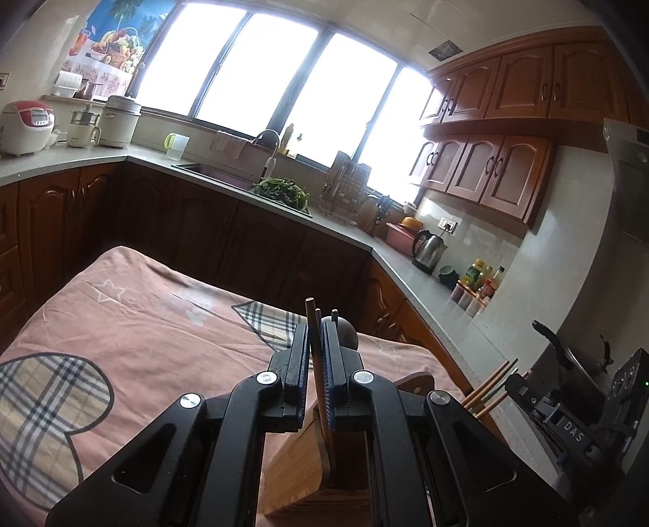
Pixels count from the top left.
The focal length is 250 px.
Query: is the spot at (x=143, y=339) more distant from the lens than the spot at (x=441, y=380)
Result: nope
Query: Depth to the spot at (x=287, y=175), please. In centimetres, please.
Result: 160
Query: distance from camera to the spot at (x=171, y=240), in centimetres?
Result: 116
